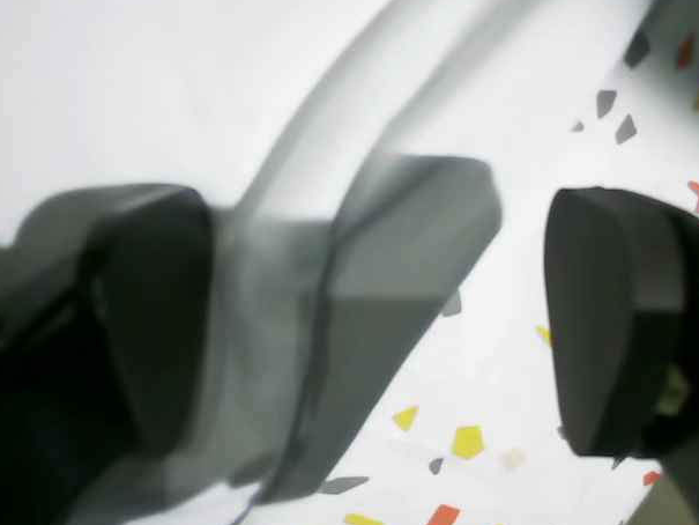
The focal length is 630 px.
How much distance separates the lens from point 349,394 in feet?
0.457

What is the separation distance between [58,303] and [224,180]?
0.125ft

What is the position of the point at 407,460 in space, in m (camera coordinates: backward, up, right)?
(-0.154, -0.049, 0.015)

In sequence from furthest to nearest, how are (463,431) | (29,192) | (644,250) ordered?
(463,431) > (29,192) > (644,250)

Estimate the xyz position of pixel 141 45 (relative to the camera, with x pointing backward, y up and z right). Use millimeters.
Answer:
(-101, 34, -32)

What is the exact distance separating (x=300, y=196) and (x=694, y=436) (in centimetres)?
6.9

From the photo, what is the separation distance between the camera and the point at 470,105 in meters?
0.121

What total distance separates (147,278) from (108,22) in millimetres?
42

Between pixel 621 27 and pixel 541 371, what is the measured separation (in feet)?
0.272

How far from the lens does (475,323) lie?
0.145m

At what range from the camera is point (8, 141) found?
100mm

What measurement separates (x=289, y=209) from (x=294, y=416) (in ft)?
0.146

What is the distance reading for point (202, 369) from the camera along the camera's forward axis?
109 mm

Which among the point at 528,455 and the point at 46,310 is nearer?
the point at 46,310

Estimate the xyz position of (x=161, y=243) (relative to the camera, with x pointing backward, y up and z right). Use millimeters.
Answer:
(-88, 3, -25)

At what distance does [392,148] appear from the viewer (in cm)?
11.1

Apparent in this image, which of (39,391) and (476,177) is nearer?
(39,391)

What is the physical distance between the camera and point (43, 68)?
0.098 metres

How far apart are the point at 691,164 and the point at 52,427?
0.145m

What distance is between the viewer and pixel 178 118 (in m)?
0.106

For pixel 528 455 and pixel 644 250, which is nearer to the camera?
pixel 644 250

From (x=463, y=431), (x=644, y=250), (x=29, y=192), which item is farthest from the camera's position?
(x=463, y=431)

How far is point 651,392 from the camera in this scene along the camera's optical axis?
7.2 cm
